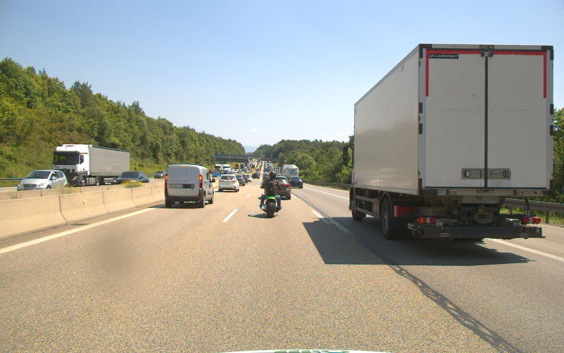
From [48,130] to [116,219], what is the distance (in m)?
69.1

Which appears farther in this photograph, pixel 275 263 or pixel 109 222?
pixel 109 222

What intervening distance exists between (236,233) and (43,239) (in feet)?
15.1

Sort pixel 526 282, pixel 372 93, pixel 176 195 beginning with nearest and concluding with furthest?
pixel 526 282 → pixel 372 93 → pixel 176 195

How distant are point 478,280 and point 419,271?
37.0 inches

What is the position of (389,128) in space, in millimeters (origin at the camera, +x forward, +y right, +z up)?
(11462, 2492, 1039)

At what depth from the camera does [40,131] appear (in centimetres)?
7267

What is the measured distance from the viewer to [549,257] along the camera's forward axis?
942 cm

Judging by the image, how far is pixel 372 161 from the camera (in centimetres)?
1355

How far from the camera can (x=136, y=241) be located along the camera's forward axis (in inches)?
427

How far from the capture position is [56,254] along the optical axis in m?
8.96

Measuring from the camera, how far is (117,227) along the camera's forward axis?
537 inches

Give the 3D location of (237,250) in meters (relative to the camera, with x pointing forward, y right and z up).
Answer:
(9.74, -1.01, -1.51)

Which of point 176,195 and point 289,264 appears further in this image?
point 176,195

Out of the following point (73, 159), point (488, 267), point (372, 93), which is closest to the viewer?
point (488, 267)

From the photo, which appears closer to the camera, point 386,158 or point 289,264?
point 289,264

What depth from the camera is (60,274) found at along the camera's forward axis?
7267 millimetres

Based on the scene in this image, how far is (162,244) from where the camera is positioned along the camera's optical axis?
10438mm

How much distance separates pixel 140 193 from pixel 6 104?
54.6 metres

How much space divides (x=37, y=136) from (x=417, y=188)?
71050mm

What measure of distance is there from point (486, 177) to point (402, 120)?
2363 mm

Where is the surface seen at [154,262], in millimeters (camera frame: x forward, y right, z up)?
(8192, -2284, -1466)

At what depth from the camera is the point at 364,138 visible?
14906mm
